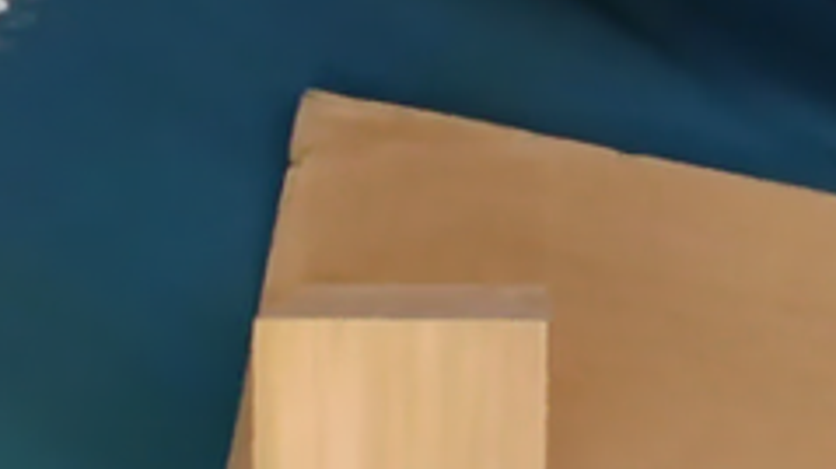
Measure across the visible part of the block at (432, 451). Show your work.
True size ≈ 5.8 cm
Opposite edges: (253, 451), (543, 451)
Apparent size = 543 - 253 = 290 px
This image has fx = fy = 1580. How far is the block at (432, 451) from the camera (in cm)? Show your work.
Depth = focal length × true size / apparent size = 1580 × 5.8 / 290 = 31.6 cm
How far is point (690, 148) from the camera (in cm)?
37.8
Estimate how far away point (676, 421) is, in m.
0.378
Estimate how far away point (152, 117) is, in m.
0.373
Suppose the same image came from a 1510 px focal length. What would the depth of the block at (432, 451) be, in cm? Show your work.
Depth = focal length × true size / apparent size = 1510 × 5.8 / 290 = 30.2 cm
